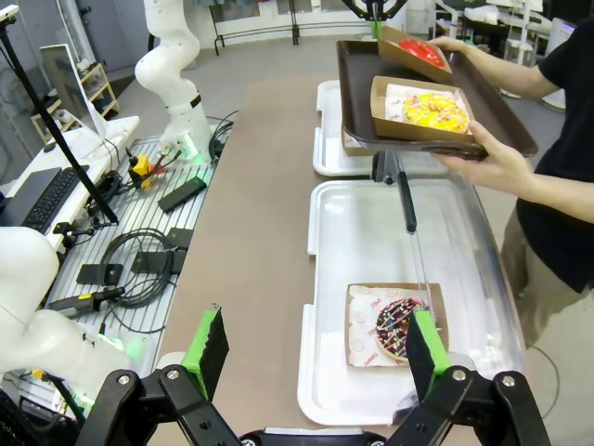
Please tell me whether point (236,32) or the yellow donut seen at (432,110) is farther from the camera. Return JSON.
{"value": "point (236,32)"}
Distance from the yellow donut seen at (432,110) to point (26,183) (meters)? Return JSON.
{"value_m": 1.451}
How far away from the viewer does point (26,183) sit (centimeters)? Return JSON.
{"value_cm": 105.5}
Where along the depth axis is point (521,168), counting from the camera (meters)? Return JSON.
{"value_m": 0.368}
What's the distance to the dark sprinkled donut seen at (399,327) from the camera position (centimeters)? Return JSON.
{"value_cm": 44.8}
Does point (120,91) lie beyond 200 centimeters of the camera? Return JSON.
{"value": true}
